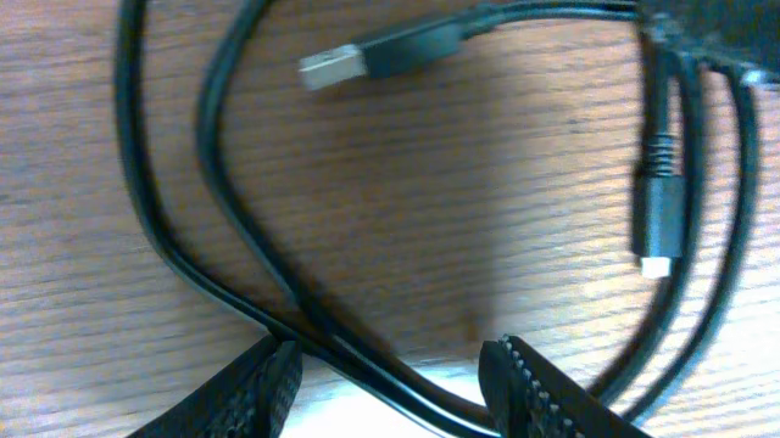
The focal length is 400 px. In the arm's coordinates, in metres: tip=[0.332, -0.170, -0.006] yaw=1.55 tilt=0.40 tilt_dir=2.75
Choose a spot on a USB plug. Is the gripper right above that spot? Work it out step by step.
USB plug: at (335, 67)
Going straight down, the gripper lands at: (385, 348)
Offset right in the image ≈ -0.012 m
Offset up in the image ≈ 0.069 m
Image right, in the arm's axes = (cos(yaw), sin(yaw)) = (cos(1.55), sin(1.55)) = (0.021, 1.000)
Image up, in the arm's axes = (-sin(yaw), cos(yaw)) = (-1.000, 0.021)
Move = offset right · image right + offset up · image up = -0.012 · (0.021, 1.000) + 0.069 · (-1.000, 0.021) = (-0.069, -0.011) m
New position = tip + move = (0.332, -0.170) + (-0.069, -0.011) = (0.263, -0.181) m
Distance to move = √((-0.069)² + (-0.011)²) = 0.070 m
Lined up (within 0.02 m)? 0.070 ≥ 0.02, so no
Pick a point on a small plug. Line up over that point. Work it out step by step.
Small plug: at (659, 231)
Going straight down, the gripper lands at: (385, 348)
Offset right in the image ≈ 0.071 m
Offset up in the image ≈ 0.030 m
Image right, in the arm's axes = (cos(yaw), sin(yaw)) = (cos(1.55), sin(1.55)) = (0.021, 1.000)
Image up, in the arm's axes = (-sin(yaw), cos(yaw)) = (-1.000, 0.021)
Move = offset right · image right + offset up · image up = 0.071 · (0.021, 1.000) + 0.030 · (-1.000, 0.021) = (-0.029, 0.072) m
New position = tip + move = (0.332, -0.170) + (-0.029, 0.072) = (0.303, -0.098) m
Distance to move = √((-0.029)² + 0.072²) = 0.078 m
Lined up before the move (within 0.02 m)? 0.078 ≥ 0.02, so no
